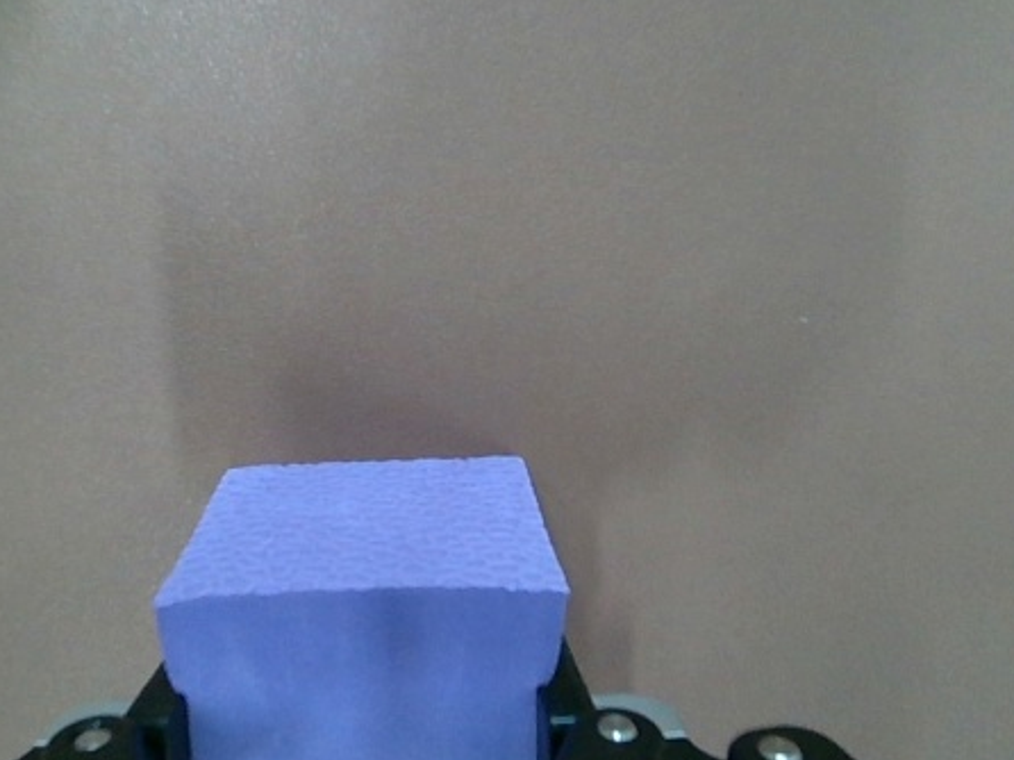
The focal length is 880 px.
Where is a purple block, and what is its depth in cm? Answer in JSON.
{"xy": [360, 617], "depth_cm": 11.9}
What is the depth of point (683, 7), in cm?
16.7
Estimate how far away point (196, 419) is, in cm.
17.8
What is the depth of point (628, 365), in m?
0.178
